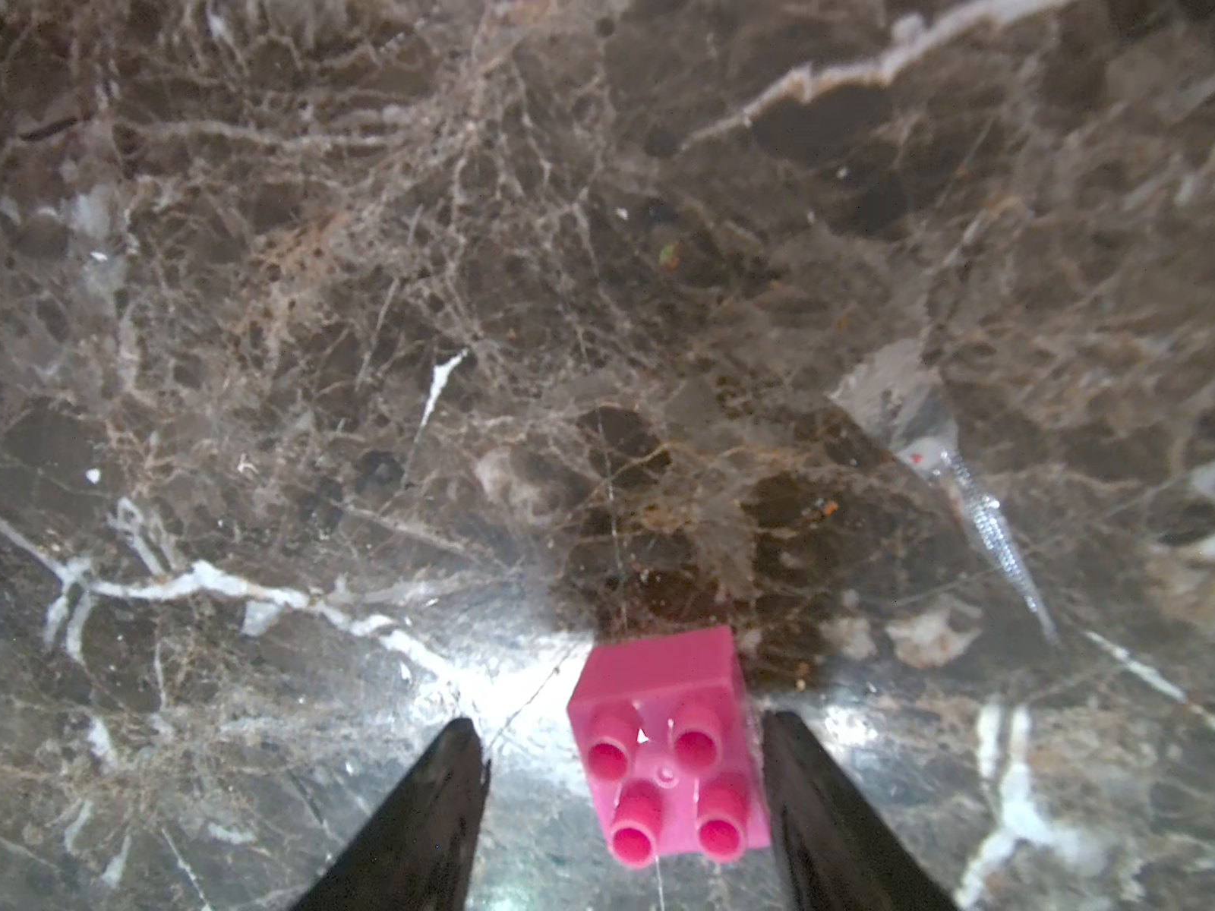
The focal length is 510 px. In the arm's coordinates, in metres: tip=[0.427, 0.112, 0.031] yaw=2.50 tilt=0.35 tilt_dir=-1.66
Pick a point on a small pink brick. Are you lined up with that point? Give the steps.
Small pink brick: at (671, 745)
Going straight down, the gripper lands at: (625, 744)
Gap right in the image ≈ 0.009 m
Gap up in the image ≈ 0.002 m
Image right, in the arm's axes = (cos(yaw), sin(yaw)) = (cos(2.50), sin(2.50)) = (-0.801, 0.598)
Image up, in the arm's axes = (-sin(yaw), cos(yaw)) = (-0.598, -0.801)
Move = gap right * image right + gap up * image up = 0.009 * (-0.801, 0.598) + 0.002 * (-0.598, -0.801) = (-0.008, 0.004) m
Goal = tip + move = (0.427, 0.112) + (-0.008, 0.004) = (0.419, 0.116) m
Length of the move = sqrt((-0.008)^2 + 0.004^2) = 0.009 m
Lined up (within 0.02 m)? 0.009 < 0.02, so yes
